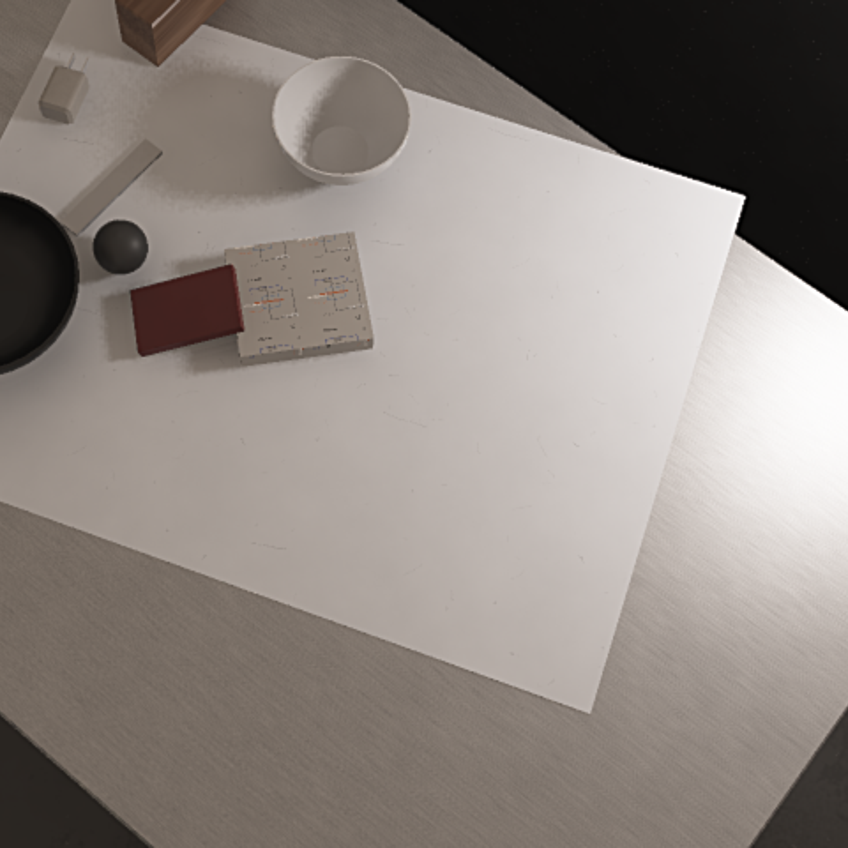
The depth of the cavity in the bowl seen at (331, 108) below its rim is 5.3 centimeters.
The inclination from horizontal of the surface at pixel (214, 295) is 15 degrees.
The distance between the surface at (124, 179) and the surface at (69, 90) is 8.6 centimeters.
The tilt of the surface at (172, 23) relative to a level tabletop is 90 degrees.
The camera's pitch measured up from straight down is 21 degrees.
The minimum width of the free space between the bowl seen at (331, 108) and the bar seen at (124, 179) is 9.9 centimeters.
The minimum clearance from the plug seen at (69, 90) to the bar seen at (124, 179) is 5.5 centimeters.
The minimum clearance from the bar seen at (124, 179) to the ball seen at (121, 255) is 2.4 centimeters.
